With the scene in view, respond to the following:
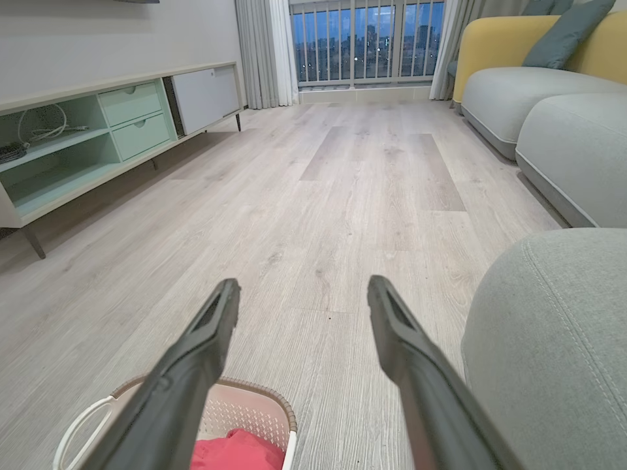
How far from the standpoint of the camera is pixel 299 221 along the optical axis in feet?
4.317

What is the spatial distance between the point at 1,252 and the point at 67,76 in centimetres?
89.9

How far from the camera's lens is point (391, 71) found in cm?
383.3

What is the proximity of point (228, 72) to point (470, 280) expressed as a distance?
90.10 inches

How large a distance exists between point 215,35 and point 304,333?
312.4cm

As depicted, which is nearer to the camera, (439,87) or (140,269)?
(140,269)

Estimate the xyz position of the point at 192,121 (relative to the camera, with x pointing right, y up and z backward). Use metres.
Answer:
(-0.756, 0.706, -2.013)

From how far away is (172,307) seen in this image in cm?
91.2

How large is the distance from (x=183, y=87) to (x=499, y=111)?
5.799ft

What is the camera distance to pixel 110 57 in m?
1.791

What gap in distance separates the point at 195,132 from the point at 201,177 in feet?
1.318

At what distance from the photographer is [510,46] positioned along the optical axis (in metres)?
2.461

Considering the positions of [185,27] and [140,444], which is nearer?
[140,444]

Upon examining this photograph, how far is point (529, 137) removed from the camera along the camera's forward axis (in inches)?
55.95

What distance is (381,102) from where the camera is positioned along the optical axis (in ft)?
11.913

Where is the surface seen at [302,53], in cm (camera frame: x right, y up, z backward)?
(-13.3, 213.4, -383.0)

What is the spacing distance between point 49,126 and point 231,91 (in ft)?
4.590

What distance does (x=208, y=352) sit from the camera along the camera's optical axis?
0.090 m

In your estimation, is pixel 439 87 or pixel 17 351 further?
pixel 439 87

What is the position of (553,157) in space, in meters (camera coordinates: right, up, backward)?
(0.867, 0.279, -1.201)

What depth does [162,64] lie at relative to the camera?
2.227 metres

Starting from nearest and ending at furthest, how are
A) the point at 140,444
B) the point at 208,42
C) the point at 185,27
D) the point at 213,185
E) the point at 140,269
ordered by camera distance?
1. the point at 140,444
2. the point at 140,269
3. the point at 213,185
4. the point at 185,27
5. the point at 208,42

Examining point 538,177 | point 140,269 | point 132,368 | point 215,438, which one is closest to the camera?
point 215,438
